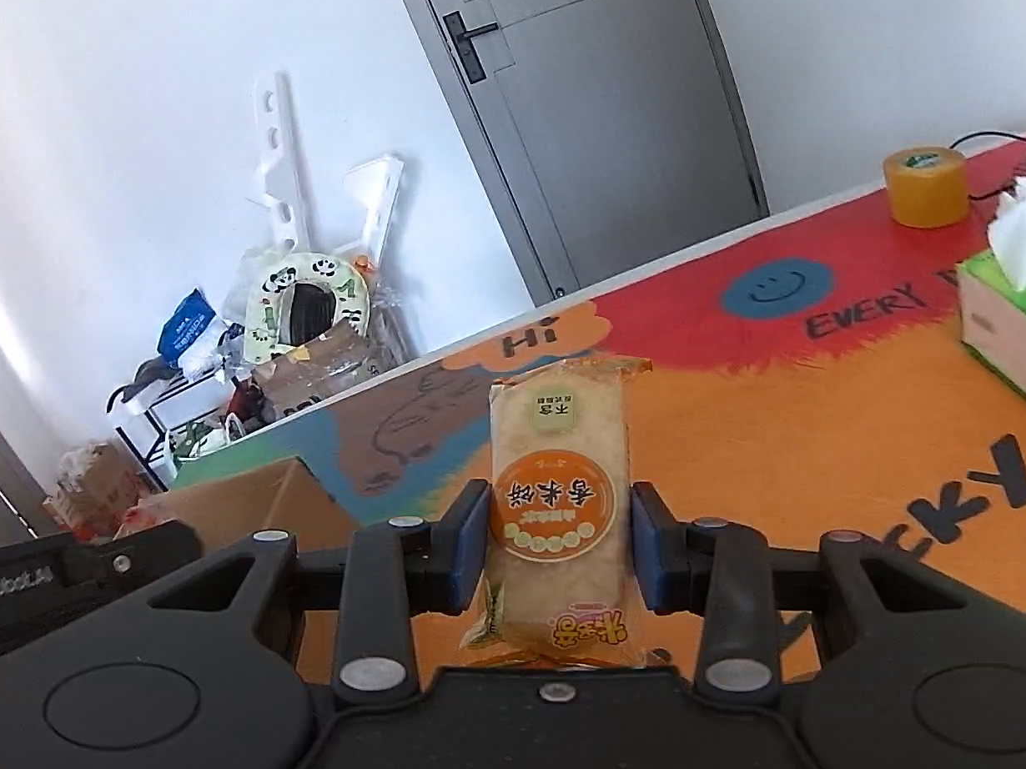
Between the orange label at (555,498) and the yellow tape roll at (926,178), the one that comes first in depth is the orange label.
